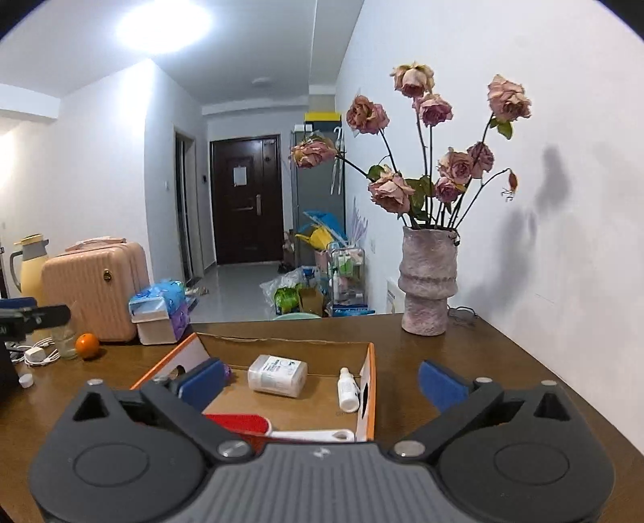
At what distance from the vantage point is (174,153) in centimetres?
303.9

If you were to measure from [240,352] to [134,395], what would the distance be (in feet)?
1.511

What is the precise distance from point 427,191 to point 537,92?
13.44 inches

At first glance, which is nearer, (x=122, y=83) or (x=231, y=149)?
(x=122, y=83)

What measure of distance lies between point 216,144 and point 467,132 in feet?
15.195

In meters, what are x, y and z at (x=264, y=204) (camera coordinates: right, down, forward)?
(-0.960, -1.400, 4.669)

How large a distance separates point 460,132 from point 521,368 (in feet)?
2.213

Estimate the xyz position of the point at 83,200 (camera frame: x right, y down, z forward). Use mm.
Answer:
(-2507, -946, 2266)

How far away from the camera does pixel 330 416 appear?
0.406m

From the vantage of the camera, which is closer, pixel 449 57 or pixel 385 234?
pixel 449 57

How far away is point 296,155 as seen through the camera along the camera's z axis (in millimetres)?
467

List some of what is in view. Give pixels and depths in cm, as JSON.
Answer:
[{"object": "box", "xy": [368, 387], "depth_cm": 38.7}]

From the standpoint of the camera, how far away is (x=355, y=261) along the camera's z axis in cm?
213.5

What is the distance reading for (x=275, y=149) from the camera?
14.521 ft

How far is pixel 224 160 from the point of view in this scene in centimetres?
438.7

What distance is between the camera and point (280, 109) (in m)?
4.161

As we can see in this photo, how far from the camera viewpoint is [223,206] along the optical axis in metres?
4.597

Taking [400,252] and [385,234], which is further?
[385,234]
